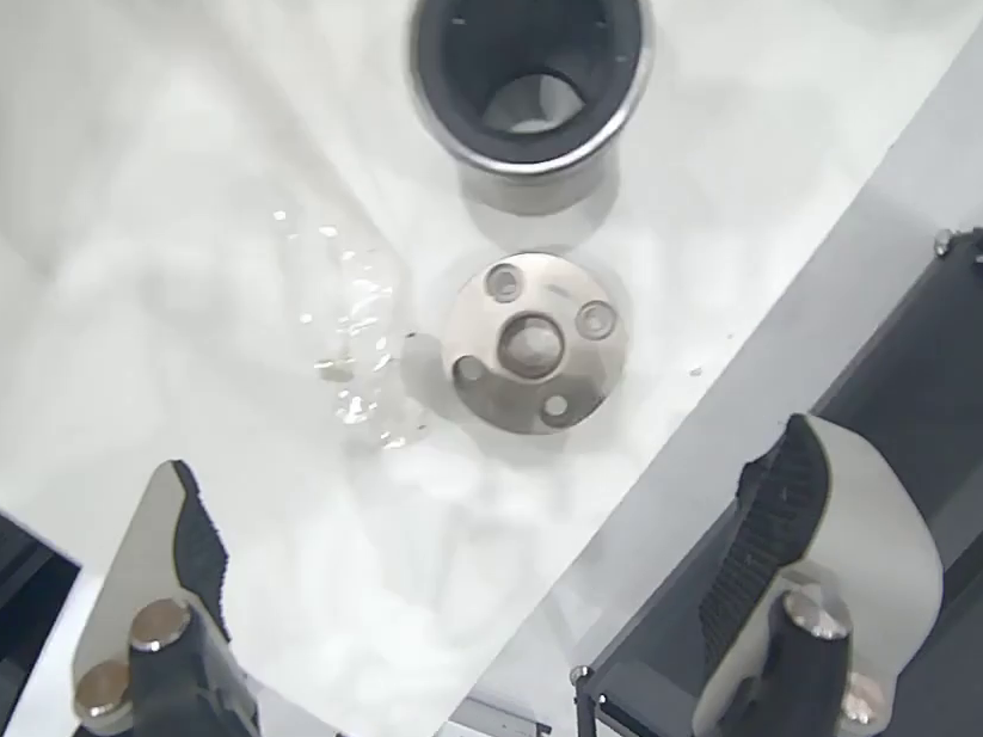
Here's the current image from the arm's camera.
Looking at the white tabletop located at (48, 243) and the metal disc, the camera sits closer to the metal disc.
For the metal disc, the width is 5.6 centimeters.
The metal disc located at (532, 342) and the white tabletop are 18.8 centimeters apart.
